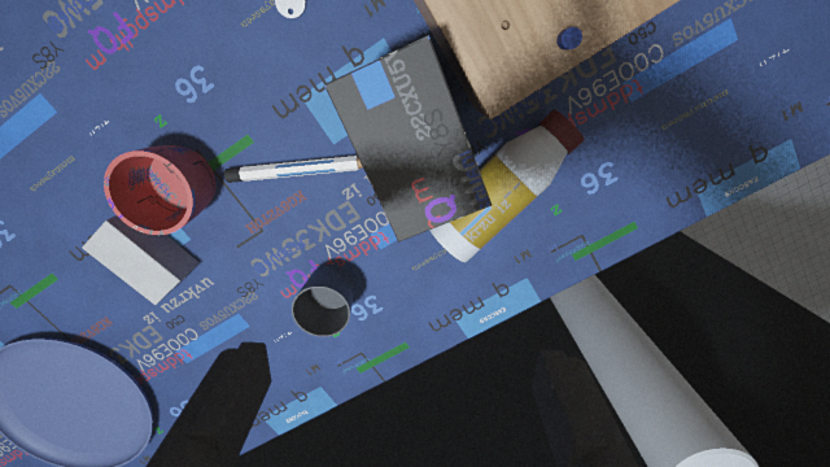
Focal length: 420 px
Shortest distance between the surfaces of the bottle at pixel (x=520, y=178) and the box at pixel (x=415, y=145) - 0.7 cm
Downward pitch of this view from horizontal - 69 deg
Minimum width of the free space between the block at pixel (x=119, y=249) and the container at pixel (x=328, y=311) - 8.8 cm
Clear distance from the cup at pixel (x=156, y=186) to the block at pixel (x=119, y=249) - 1.7 cm
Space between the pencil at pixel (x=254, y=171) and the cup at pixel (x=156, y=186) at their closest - 1.0 cm
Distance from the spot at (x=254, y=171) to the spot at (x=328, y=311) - 12.7 cm
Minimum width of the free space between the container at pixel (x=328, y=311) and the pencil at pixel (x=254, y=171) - 7.7 cm
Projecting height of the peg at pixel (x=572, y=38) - 0.8 cm
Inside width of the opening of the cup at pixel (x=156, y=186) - 5.2 cm
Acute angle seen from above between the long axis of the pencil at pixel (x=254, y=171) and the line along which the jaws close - 7 deg
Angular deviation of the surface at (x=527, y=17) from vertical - 90 deg
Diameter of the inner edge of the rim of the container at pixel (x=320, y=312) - 4.1 cm
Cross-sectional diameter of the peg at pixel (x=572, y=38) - 1.0 cm
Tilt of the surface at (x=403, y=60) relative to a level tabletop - 0 deg
